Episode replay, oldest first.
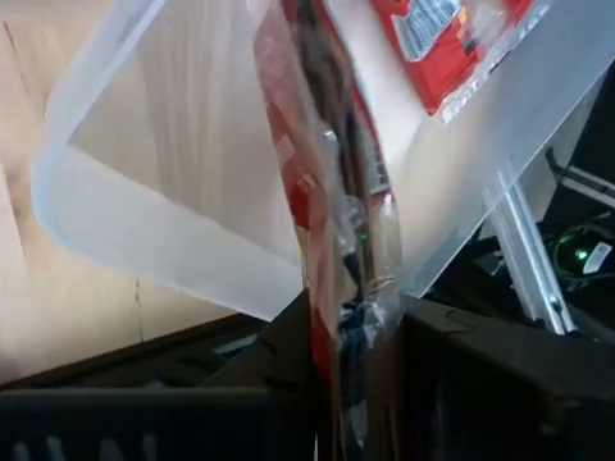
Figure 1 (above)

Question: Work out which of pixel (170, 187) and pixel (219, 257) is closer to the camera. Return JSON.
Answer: {"value": "pixel (170, 187)"}

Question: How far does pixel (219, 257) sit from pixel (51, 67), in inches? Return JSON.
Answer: {"value_in": 4.5}

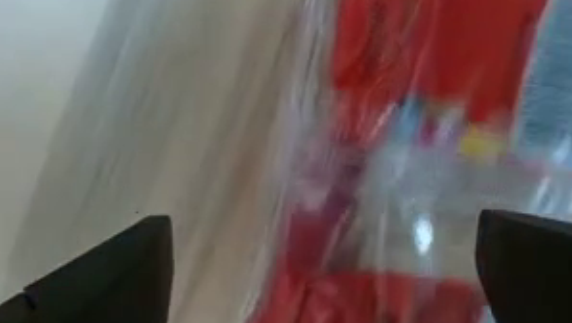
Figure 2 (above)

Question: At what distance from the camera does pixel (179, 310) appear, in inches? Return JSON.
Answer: {"value_in": 5.3}

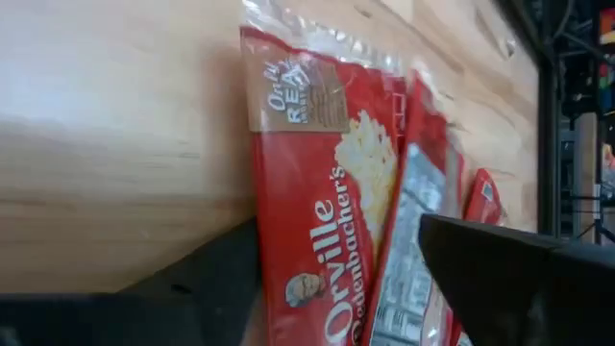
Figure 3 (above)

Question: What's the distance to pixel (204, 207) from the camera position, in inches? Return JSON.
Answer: {"value_in": 3.3}

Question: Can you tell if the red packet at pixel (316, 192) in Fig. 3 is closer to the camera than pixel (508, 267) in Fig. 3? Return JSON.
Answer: {"value": false}

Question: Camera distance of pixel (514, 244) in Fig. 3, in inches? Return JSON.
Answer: {"value_in": 2.6}

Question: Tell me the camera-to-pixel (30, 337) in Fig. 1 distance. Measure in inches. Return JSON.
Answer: {"value_in": 7.1}

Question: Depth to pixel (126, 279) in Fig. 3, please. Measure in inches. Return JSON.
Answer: {"value_in": 2.9}

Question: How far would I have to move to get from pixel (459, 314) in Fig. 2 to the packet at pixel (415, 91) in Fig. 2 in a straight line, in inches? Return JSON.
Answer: {"value_in": 1.9}

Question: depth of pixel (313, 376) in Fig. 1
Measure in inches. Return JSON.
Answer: {"value_in": 2.8}

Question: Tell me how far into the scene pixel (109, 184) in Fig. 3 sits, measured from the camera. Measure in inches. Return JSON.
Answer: {"value_in": 2.8}

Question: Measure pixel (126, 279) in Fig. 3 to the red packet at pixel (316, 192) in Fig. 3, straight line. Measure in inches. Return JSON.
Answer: {"value_in": 2.1}

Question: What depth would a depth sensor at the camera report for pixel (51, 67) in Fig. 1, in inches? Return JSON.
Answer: {"value_in": 5.6}

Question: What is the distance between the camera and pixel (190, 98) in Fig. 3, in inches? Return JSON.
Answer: {"value_in": 3.2}

